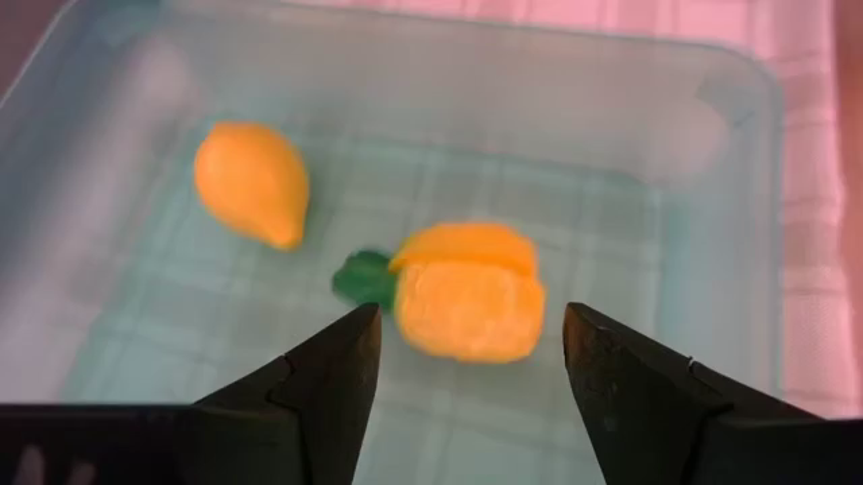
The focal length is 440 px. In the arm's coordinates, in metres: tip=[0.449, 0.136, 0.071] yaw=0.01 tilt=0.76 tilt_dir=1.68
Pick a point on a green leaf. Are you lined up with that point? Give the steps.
Green leaf: at (364, 279)
Going straight down, the gripper lands at: (478, 347)
Error right in the picture ≈ -0.041 m
Error up in the picture ≈ 0.027 m
Picture right, in the arm's axes = (cos(yaw), sin(yaw)) = (cos(0.01), sin(0.01)) = (1.000, 0.010)
Picture up, in the arm's axes = (-sin(yaw), cos(yaw)) = (-0.010, 1.000)
Move = error right × picture right + error up × picture up = -0.041 × (1.000, 0.010) + 0.027 × (-0.010, 1.000) = (-0.041, 0.027) m
Target = tip + move = (0.449, 0.136) + (-0.041, 0.027) = (0.408, 0.163) m
Length of the move = √((-0.041)² + 0.027²) = 0.049 m
Lined up (within 0.02 m)? 0.049 ≥ 0.02, so no
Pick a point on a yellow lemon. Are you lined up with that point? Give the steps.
Yellow lemon: at (254, 182)
Going straight down, the gripper lands at: (478, 347)
Error right in the picture ≈ -0.082 m
Error up in the picture ≈ 0.064 m
Picture right, in the arm's axes = (cos(yaw), sin(yaw)) = (cos(0.01), sin(0.01)) = (1.000, 0.010)
Picture up, in the arm's axes = (-sin(yaw), cos(yaw)) = (-0.010, 1.000)
Move = error right × picture right + error up × picture up = -0.082 × (1.000, 0.010) + 0.064 × (-0.010, 1.000) = (-0.083, 0.063) m
Target = tip + move = (0.449, 0.136) + (-0.083, 0.063) = (0.366, 0.199) m
Length of the move = √((-0.083)² + 0.063²) = 0.104 m
Lined up (within 0.02 m)? 0.104 ≥ 0.02, so no
